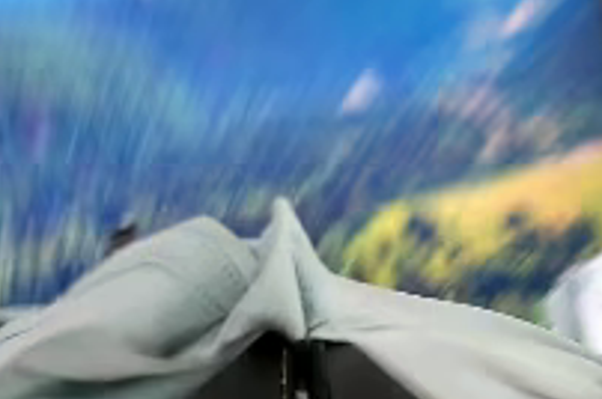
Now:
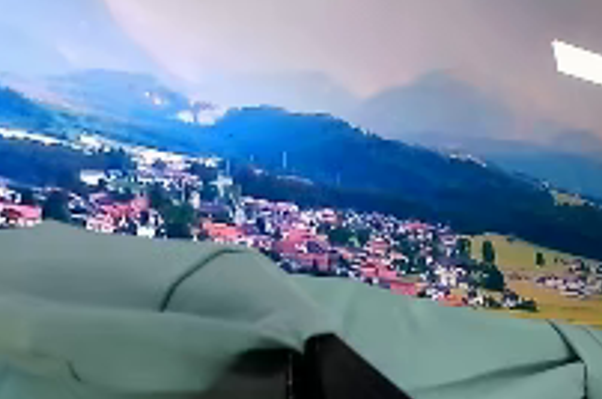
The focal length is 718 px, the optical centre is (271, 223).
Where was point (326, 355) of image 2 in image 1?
on the gripper
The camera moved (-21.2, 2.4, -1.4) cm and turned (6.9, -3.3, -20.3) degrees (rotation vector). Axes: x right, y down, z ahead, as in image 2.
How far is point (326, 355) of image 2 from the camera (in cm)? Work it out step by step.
Same point in image 1: it moves with the camera, so can't triangulate
Estimated depth ≈ 15.2 cm
